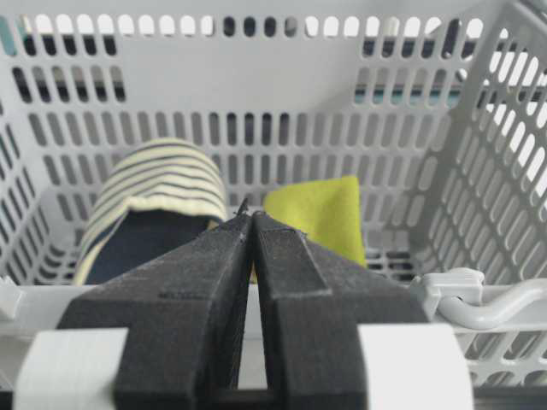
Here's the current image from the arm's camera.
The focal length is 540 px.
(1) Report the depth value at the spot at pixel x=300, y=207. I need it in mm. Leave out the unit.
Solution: 431
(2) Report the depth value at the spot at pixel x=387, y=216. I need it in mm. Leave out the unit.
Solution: 535
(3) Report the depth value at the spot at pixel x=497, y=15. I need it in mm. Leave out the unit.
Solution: 390
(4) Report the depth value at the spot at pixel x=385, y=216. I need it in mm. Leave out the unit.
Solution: 536
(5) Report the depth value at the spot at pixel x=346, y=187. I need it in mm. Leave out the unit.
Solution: 427
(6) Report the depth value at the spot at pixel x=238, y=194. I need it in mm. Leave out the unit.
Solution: 517
